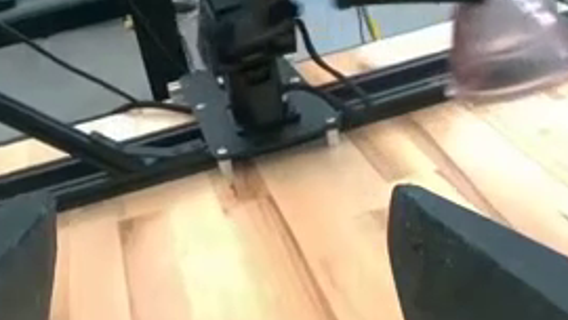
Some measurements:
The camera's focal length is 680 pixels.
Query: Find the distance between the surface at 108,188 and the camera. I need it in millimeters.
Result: 650 millimeters
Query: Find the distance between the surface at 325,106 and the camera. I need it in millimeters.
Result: 689 millimeters
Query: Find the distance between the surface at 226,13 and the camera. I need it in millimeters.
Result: 597 millimeters
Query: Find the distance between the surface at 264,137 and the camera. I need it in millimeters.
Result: 664 millimeters
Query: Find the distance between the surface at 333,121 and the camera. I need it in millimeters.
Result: 665 millimeters
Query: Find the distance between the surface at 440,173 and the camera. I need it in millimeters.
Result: 603 millimeters
